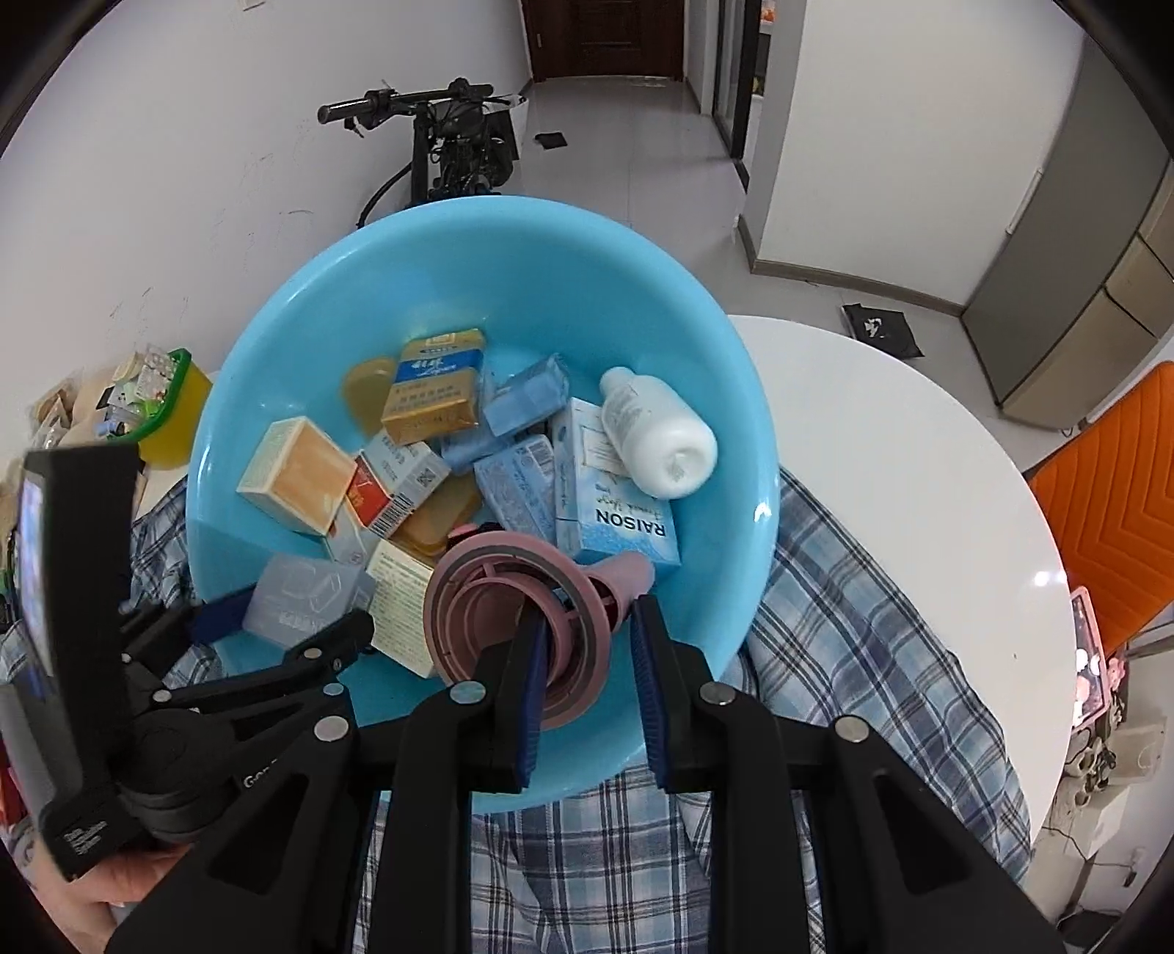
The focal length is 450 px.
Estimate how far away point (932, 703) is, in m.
0.22
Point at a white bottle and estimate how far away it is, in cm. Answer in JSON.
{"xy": [666, 445], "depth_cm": 17.6}
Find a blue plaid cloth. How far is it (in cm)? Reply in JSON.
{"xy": [601, 869], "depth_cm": 21.4}
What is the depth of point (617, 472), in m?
0.22
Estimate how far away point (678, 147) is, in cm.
183.3
